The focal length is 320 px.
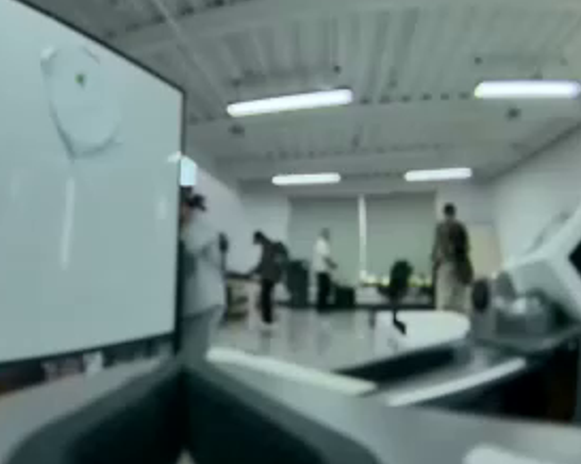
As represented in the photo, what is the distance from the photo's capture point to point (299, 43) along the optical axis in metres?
2.667

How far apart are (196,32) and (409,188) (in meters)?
4.524

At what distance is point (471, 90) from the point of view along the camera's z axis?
376.1cm

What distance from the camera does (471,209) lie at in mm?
5572

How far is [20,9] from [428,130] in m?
5.253

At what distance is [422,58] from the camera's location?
119.66 inches

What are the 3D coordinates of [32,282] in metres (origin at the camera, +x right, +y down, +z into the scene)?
(-0.559, 0.128, 0.558)

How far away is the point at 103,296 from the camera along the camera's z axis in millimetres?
750

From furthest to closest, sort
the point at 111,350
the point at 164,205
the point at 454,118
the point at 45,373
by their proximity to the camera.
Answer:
the point at 454,118 → the point at 45,373 → the point at 164,205 → the point at 111,350

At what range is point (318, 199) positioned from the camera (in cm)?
599.7

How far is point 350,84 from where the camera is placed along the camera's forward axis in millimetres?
3497

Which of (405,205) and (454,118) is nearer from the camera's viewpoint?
(454,118)

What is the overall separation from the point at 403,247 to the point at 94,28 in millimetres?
5762

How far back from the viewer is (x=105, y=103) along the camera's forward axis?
0.751m

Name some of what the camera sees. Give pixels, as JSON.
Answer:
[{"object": "dim ring", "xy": [73, 96]}]

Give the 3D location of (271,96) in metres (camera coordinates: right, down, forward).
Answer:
(-0.138, -1.311, 3.007)

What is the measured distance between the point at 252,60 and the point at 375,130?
248.7cm

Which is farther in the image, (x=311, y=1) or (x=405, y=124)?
(x=405, y=124)
